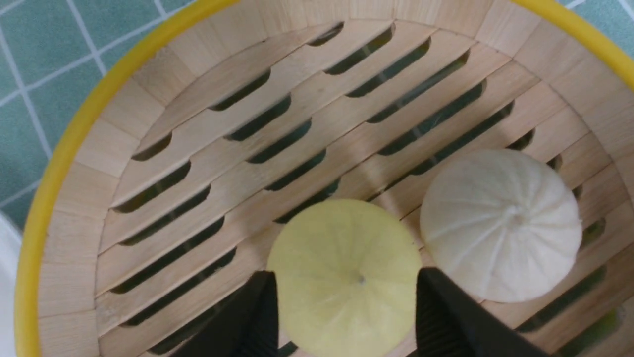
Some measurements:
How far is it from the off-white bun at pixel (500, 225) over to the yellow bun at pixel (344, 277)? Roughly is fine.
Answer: About 5 cm
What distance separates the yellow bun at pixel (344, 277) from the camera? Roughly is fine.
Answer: About 14 cm
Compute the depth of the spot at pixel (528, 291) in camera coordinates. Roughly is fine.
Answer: About 14 cm
